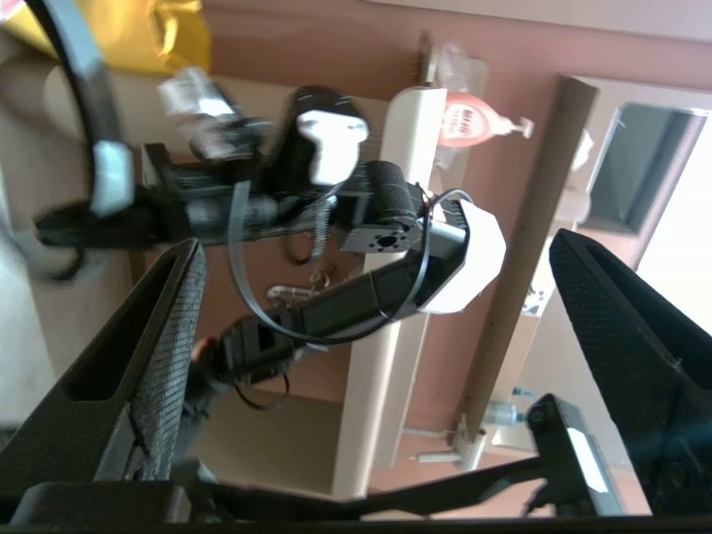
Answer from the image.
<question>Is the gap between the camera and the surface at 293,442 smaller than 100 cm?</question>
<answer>No.</answer>
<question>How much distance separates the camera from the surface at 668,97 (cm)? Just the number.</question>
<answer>103.2</answer>
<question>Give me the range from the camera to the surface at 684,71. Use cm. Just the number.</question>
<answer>102.2</answer>
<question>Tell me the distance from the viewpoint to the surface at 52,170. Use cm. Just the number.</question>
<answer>99.6</answer>
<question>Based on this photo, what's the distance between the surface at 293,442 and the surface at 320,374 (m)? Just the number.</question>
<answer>0.213</answer>
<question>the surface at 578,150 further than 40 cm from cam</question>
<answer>Yes.</answer>
